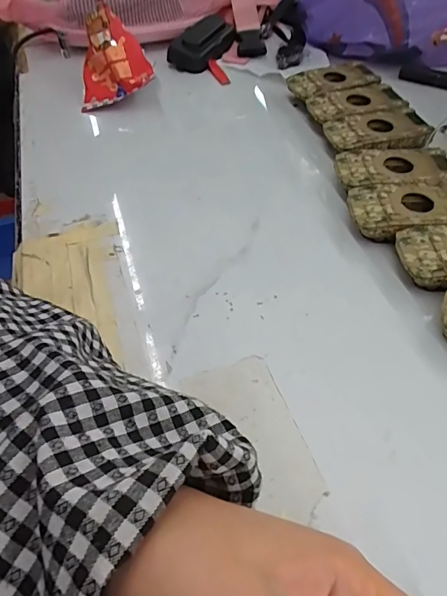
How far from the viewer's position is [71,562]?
119mm

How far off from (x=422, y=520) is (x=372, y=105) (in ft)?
1.23

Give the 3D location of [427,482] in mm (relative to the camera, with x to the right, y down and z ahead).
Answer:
(108, 97, 231)

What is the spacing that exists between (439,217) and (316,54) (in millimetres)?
327

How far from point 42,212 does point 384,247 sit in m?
0.28

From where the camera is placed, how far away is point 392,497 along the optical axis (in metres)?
0.23

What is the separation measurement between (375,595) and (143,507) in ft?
0.25

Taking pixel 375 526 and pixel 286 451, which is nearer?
pixel 375 526

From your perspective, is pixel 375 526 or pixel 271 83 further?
pixel 271 83

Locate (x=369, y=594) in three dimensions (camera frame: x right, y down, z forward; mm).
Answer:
(44, 89, 132)

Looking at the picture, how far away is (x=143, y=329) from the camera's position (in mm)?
289

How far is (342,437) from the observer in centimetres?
24.5

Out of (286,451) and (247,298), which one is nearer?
(286,451)

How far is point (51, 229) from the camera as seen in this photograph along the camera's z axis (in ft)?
1.14

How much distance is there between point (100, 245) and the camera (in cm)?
33.8

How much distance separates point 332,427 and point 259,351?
64 millimetres

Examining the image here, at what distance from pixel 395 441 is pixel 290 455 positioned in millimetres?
60

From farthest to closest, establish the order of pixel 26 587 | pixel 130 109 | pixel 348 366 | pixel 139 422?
1. pixel 130 109
2. pixel 348 366
3. pixel 139 422
4. pixel 26 587

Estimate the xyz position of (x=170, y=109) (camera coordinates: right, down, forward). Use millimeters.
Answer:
(-64, -228, 520)

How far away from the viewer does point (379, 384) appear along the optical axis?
26.4 centimetres

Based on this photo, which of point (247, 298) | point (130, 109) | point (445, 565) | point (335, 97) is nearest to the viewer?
point (445, 565)

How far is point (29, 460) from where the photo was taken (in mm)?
143

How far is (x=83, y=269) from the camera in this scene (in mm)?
320
